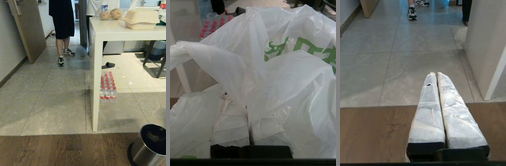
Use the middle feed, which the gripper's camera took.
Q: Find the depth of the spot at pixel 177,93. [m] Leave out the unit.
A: 0.901
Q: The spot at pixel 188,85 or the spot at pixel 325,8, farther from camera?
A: spot at pixel 325,8
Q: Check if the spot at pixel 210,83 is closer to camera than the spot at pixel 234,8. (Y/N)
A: Y
